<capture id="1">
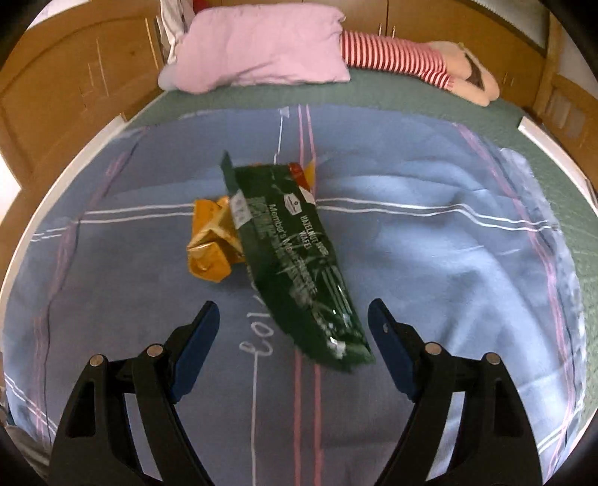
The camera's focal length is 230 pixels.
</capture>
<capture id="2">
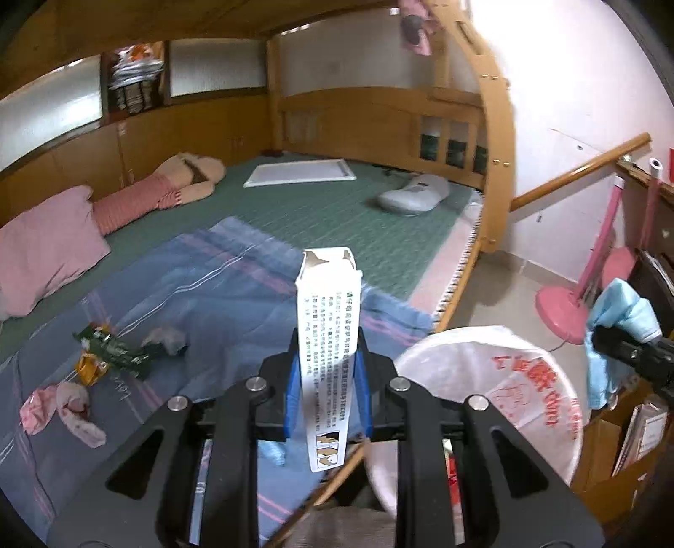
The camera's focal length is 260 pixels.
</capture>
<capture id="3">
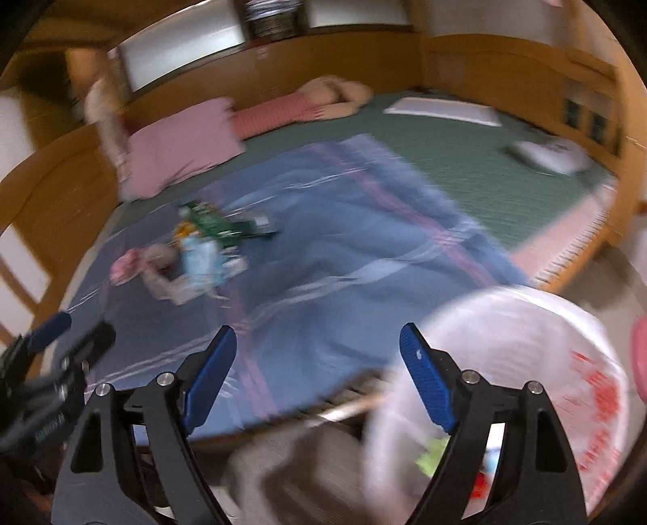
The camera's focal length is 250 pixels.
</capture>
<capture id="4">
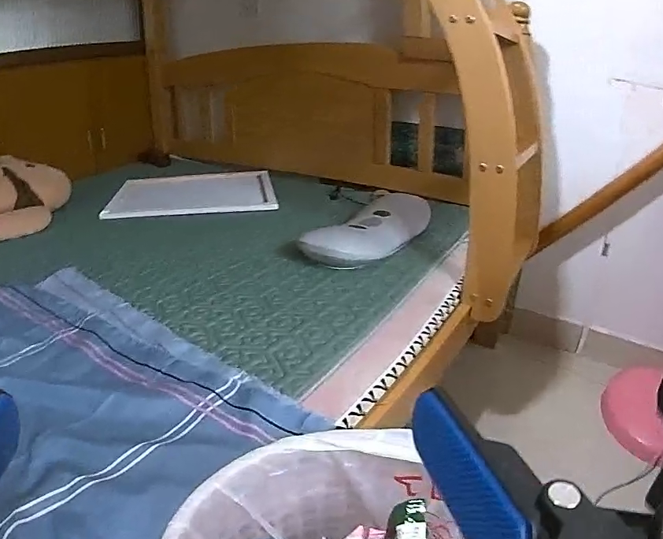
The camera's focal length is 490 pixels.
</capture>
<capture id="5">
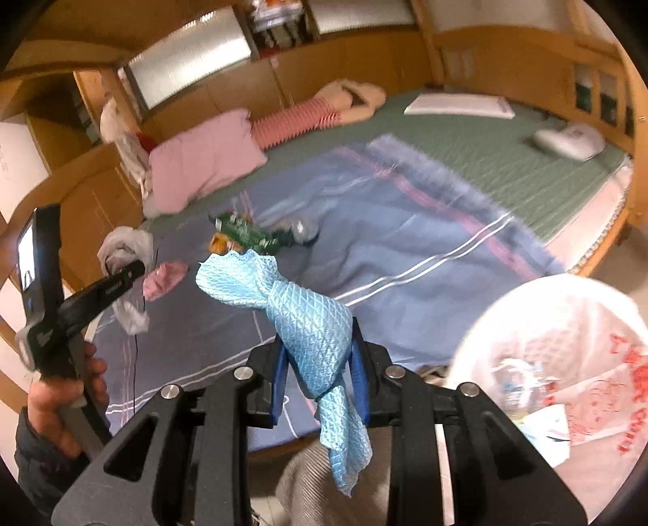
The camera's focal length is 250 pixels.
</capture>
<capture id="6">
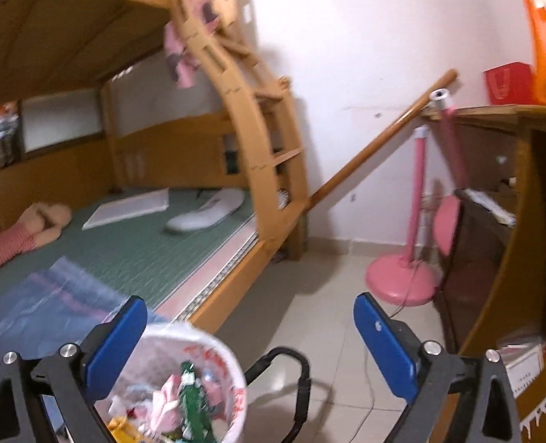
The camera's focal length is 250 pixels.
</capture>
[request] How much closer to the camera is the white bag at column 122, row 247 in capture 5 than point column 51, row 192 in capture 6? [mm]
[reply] 994 millimetres
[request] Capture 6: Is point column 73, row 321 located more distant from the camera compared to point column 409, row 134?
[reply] No
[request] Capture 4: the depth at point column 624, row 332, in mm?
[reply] About 1266 millimetres
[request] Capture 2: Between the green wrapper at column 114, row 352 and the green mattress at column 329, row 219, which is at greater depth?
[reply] The green mattress
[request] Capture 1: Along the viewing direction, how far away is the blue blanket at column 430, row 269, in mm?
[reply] About 182 millimetres
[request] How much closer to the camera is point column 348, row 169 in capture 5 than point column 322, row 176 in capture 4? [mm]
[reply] 951 millimetres
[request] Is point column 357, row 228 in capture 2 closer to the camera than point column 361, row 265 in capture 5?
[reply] No
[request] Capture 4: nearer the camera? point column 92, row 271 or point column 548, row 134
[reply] Point column 92, row 271
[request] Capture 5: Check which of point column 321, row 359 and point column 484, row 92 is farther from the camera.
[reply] Point column 484, row 92
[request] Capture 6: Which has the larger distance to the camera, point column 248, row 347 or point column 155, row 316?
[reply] Point column 248, row 347
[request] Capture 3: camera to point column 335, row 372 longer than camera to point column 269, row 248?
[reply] No
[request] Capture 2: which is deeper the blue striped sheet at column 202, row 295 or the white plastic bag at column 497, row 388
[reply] The blue striped sheet
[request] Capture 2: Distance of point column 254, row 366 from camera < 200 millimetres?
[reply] No
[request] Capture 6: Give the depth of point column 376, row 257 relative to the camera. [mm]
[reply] About 1316 millimetres
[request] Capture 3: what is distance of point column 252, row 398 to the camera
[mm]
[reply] About 242 millimetres
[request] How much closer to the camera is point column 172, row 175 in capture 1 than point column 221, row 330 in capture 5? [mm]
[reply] 87 millimetres
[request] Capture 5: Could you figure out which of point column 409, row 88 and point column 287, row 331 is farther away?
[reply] Point column 409, row 88
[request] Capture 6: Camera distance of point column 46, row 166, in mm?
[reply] About 1144 millimetres
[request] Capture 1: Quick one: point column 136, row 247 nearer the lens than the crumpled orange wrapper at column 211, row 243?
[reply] No
